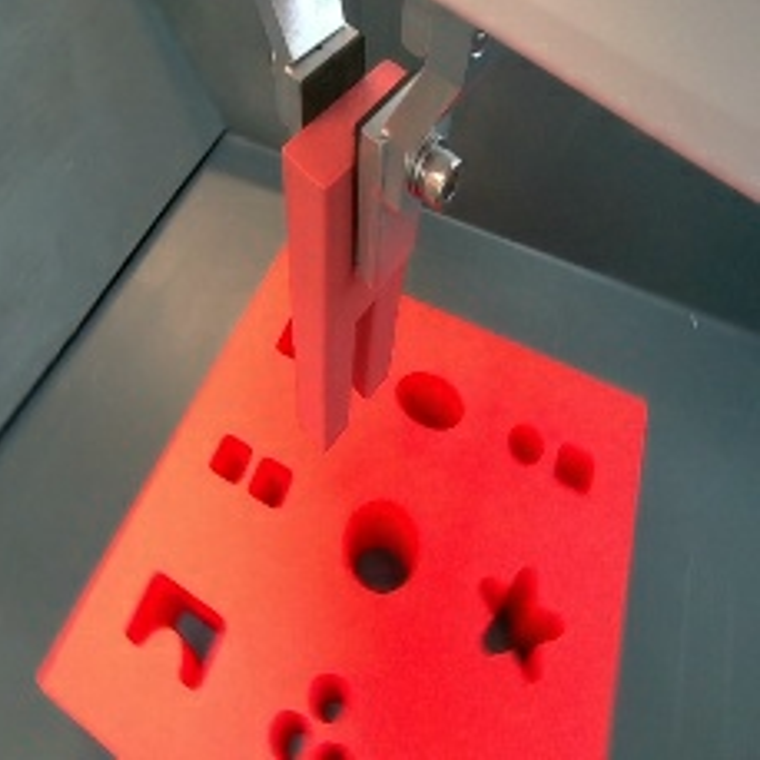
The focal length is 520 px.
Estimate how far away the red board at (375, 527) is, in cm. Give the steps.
True size ≈ 24.2 cm
Opposite edges: (137, 501), (629, 556)
Size in pixels = √((629 - 137)² + (556 - 501)²) = 495 px
Distance = focal length × true size / size in pixels = 520 × 24.2 / 495 = 25.4 cm
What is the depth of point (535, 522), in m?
0.252
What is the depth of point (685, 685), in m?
0.259
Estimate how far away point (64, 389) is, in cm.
36.1
